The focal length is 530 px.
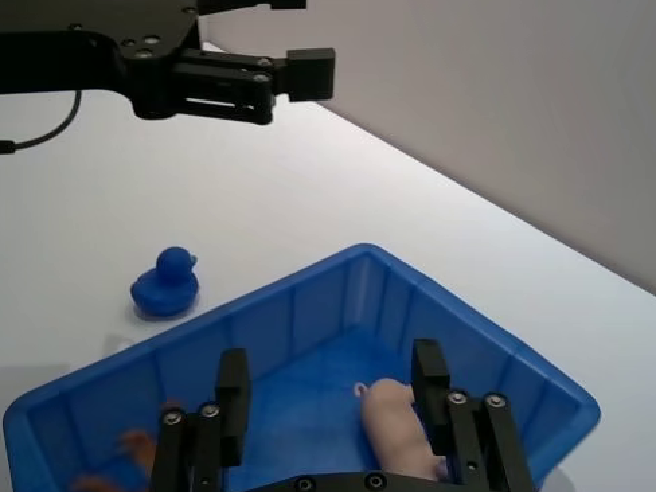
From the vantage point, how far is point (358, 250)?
365 mm

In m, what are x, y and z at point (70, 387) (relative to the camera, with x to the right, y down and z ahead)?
(-0.124, 0.068, 0.252)

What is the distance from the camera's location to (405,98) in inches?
25.21

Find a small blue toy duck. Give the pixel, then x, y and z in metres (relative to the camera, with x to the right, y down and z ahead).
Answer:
(166, 285), at (-0.121, 0.030, 0.394)

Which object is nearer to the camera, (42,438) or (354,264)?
(42,438)

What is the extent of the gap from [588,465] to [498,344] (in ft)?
0.333

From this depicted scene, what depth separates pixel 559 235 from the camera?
0.531 m

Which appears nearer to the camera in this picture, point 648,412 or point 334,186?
point 648,412

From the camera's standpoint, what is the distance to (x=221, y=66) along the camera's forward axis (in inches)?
7.46

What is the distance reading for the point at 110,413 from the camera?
0.278 meters

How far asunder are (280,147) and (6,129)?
0.341 metres

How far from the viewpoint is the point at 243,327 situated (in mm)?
318

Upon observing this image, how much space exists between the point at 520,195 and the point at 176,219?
352 millimetres

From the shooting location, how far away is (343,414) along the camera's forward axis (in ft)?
1.108

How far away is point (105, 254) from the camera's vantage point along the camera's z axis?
455mm

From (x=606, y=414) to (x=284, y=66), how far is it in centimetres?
31.7

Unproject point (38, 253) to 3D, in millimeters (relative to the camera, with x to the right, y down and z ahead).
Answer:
(-250, 6, 449)

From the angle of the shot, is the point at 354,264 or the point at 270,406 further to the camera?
the point at 354,264
